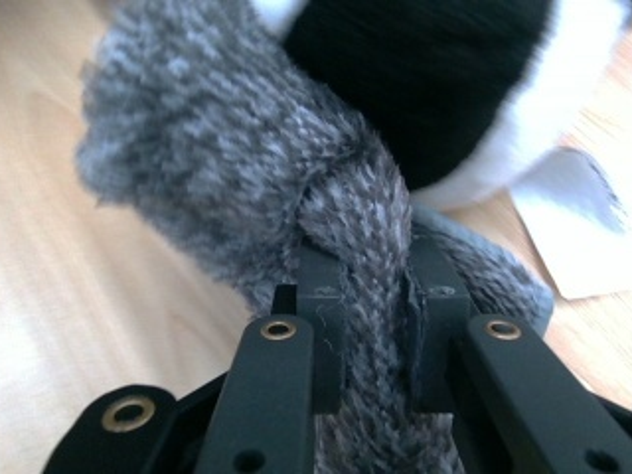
- Where along the depth axis is the grey scarf at (x=237, y=166), counting from the camera? In m, please.
= 0.086
- Report the depth value at the spot at (x=158, y=362). In m, please.
= 0.158
- Say whether the spot at (x=297, y=255) is located less than 0.04 m from the camera that shot this. Answer yes or no.
= No
- Let me know the depth of the spot at (x=243, y=42). In m, please.
= 0.084
- Find the distance between the spot at (x=415, y=332) and the camera. In m, please.
= 0.079
- What is the depth value of the spot at (x=565, y=271)? In m, please.
= 0.174
